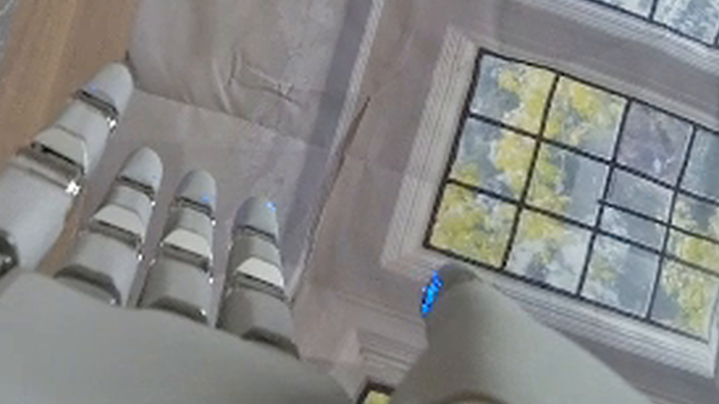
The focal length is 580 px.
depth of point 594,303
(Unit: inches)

22.8 in.

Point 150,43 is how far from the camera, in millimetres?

488 mm.

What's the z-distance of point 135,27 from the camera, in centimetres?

48.6 cm.

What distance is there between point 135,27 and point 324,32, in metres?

0.169 m.

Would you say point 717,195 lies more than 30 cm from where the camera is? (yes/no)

Yes.

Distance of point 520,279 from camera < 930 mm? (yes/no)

Yes.

